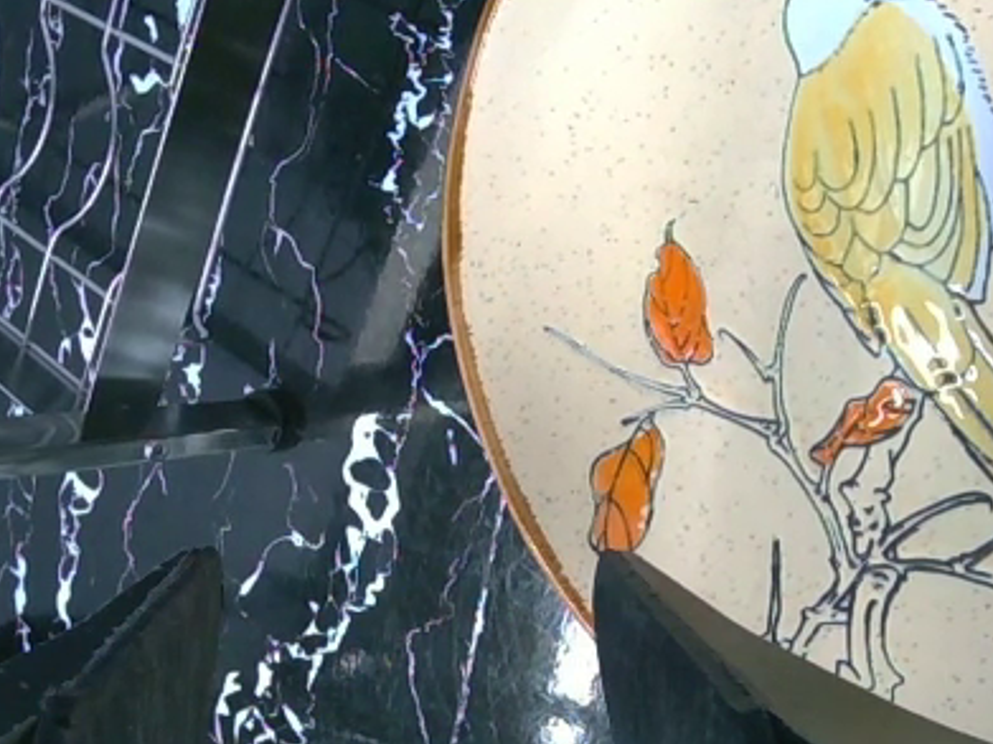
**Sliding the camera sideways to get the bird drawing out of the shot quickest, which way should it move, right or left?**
Left.

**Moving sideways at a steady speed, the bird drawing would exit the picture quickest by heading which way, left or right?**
Right.

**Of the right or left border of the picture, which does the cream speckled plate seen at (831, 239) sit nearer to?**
Right.

